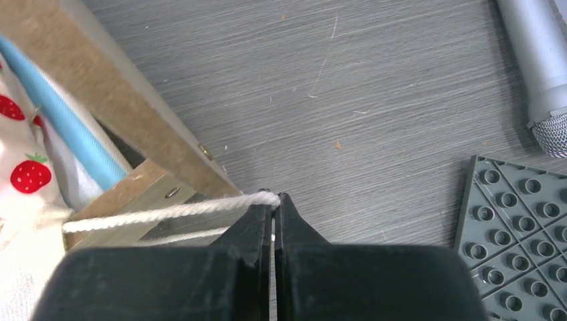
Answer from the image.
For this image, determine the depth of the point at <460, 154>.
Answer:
Estimated at 10.6 in.
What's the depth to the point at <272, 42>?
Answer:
About 11.4 in from the camera.
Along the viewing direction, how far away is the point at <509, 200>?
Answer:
Depth: 9.5 in.
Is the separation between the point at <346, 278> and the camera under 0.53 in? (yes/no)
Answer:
No
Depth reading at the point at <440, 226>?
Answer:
10.1 in.
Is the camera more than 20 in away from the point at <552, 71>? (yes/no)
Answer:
No
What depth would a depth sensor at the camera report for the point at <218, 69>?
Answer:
It's 11.2 in away.
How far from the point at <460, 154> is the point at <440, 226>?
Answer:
The distance is about 2.8 in.
